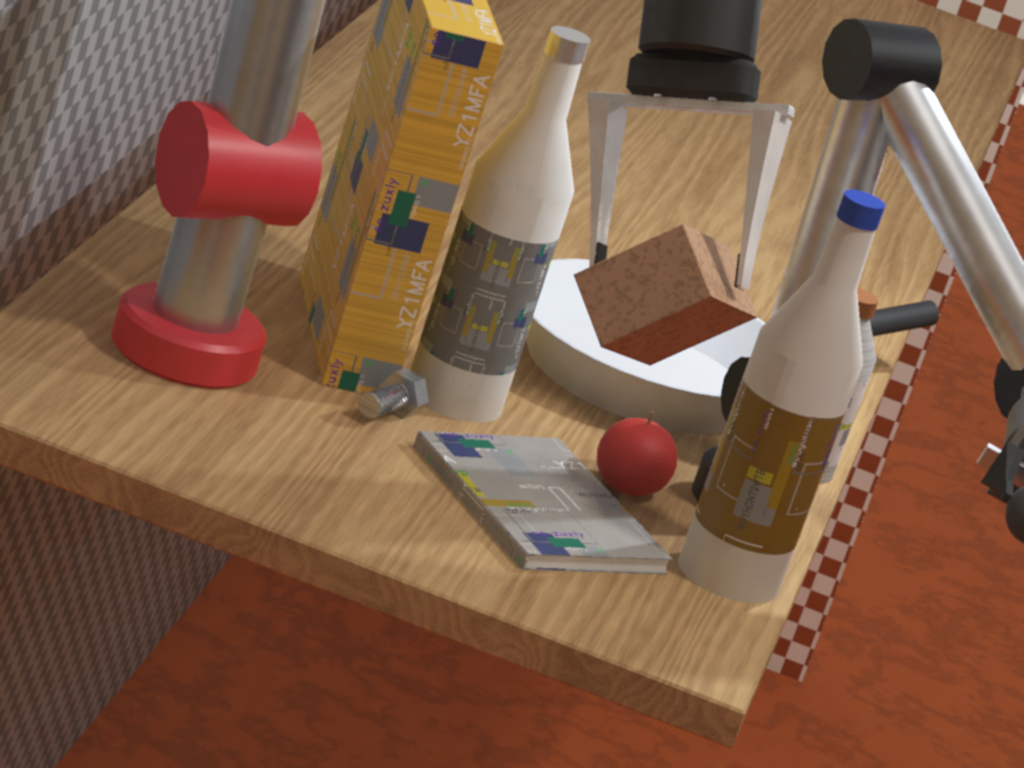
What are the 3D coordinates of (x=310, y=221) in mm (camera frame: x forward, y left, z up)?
(2999, 167, 134)

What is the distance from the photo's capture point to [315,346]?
275.4cm

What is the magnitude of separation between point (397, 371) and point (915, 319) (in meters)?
0.547

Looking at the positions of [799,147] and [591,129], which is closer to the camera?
[591,129]

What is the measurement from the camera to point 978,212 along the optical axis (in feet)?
8.523

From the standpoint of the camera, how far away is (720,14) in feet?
6.970

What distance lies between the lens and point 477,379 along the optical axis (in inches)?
106.48

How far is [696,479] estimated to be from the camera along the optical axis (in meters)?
2.710

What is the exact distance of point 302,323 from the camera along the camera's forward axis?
9.173 ft

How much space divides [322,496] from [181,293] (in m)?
0.204

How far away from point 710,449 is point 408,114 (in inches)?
13.62

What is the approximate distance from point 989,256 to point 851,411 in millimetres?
238

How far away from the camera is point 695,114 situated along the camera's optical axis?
3577 millimetres

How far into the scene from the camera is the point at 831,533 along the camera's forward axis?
446.5cm

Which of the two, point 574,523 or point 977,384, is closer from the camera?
point 574,523

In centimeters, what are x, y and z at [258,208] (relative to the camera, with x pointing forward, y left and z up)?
(259.3, 18.1, 12.5)

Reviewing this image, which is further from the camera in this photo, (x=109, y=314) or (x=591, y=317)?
(x=109, y=314)
